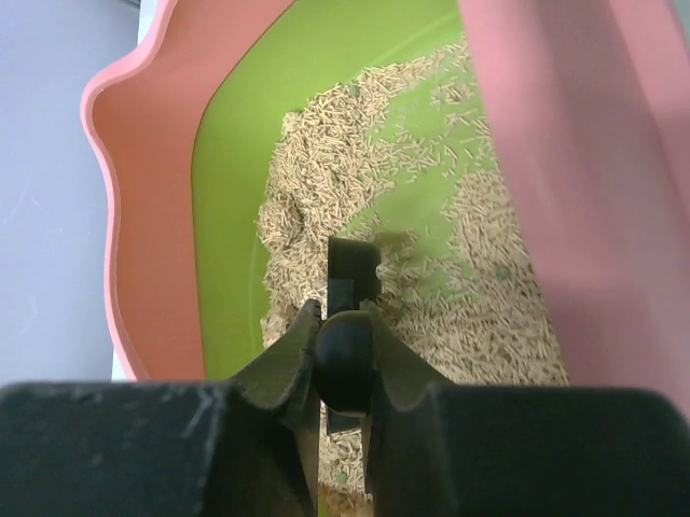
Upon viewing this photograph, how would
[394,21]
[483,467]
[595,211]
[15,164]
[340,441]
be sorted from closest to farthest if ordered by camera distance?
[483,467] < [595,211] < [394,21] < [340,441] < [15,164]

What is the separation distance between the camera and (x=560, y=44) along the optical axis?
87 mm

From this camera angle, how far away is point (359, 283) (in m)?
0.202

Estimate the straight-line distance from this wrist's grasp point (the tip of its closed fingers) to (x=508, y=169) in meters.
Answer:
0.083

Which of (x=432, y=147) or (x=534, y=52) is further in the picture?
(x=432, y=147)

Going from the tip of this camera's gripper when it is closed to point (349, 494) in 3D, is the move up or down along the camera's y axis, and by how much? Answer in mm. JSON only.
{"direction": "down", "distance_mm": 124}

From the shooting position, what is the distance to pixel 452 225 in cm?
23.9

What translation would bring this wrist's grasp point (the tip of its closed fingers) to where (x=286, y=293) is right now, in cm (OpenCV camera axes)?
(-4.3, 0.6, 15.7)

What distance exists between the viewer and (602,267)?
0.259 feet

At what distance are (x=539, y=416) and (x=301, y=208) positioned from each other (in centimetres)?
28.4

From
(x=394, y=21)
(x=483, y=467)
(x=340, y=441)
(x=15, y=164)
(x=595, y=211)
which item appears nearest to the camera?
(x=483, y=467)

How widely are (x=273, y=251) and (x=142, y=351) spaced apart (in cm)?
11.2

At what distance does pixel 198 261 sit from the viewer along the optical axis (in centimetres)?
29.1

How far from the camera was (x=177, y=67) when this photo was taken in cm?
23.3

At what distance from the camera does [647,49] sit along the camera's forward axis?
118 millimetres

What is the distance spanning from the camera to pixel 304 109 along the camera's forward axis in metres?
0.304

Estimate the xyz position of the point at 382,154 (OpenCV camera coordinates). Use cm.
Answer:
(2.3, -7.1, 27.7)

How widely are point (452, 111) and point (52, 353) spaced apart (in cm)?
68.2

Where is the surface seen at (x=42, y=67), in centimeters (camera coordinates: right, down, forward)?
(-43.2, -27.6, 59.1)

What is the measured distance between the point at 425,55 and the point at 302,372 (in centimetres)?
23.3

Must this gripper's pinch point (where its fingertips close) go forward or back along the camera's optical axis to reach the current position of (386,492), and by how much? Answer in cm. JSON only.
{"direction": "back", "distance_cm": 7.8}

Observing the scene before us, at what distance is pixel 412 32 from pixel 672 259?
20.7 cm

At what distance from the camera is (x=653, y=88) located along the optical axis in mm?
116

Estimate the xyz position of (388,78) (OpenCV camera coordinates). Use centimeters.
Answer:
(2.7, -11.9, 27.2)

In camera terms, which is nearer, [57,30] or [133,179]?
[133,179]

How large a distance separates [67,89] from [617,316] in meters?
0.757

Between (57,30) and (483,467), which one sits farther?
(57,30)
